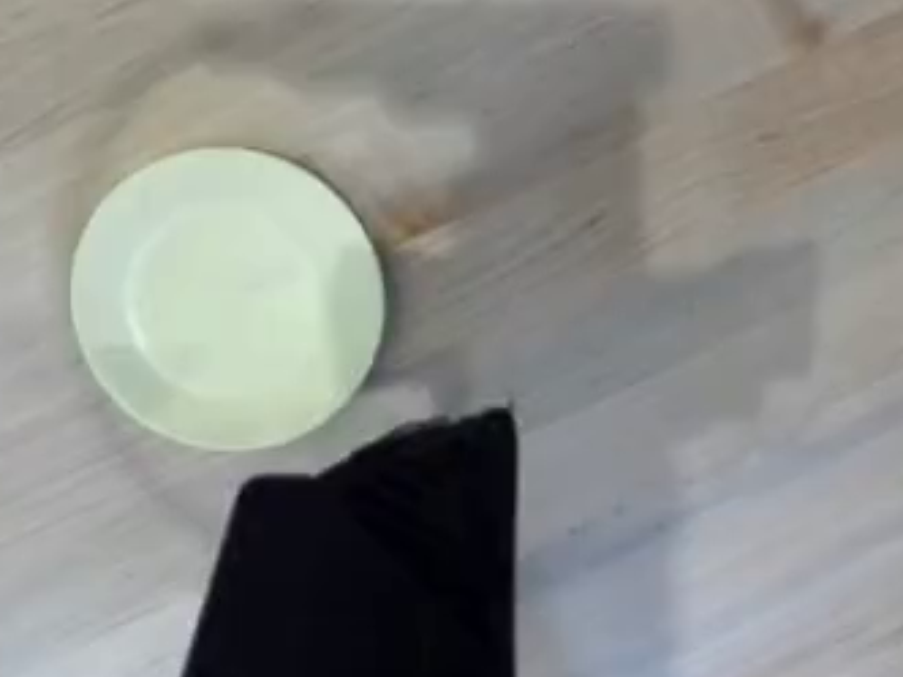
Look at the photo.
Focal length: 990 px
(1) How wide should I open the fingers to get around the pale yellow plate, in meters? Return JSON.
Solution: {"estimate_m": 0.117}
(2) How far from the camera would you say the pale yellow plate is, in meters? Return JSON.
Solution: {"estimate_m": 0.377}
